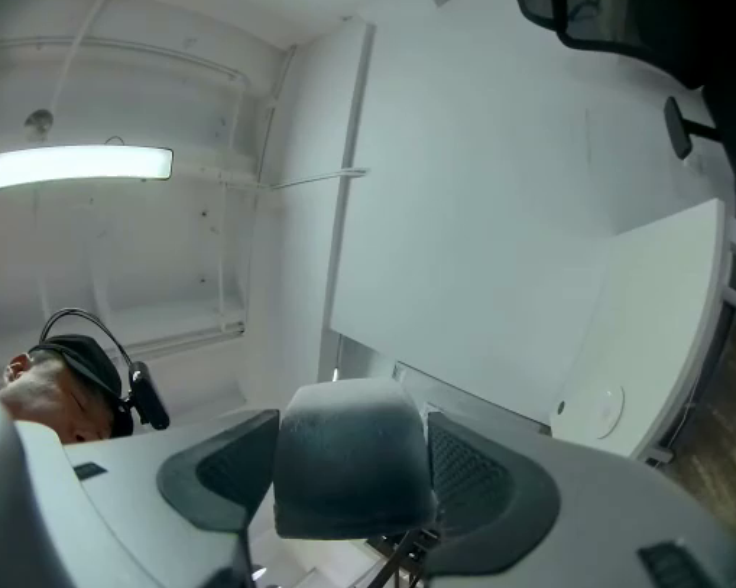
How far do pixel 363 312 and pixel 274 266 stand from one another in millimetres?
1007

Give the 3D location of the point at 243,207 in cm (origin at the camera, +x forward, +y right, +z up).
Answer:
(192.6, -123.2, 89.1)

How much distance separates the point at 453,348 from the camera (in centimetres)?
108.9

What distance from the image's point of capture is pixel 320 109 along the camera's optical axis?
131.4 cm

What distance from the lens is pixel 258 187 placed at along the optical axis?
5.915 feet

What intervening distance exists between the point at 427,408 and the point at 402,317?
306.8 centimetres

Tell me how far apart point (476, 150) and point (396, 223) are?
1.782 feet

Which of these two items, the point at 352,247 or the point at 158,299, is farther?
the point at 158,299

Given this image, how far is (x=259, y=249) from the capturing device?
1.96 meters

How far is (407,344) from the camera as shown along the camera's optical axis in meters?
1.25

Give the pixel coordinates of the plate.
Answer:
(603, 408)

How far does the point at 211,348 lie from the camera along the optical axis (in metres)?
2.21

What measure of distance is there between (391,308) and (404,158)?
85.5cm

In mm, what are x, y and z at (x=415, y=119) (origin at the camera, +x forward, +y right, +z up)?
(1023, 273, 961)

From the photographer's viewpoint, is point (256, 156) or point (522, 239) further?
point (256, 156)

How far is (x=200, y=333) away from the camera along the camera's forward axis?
1957 mm

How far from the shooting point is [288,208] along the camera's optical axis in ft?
5.40
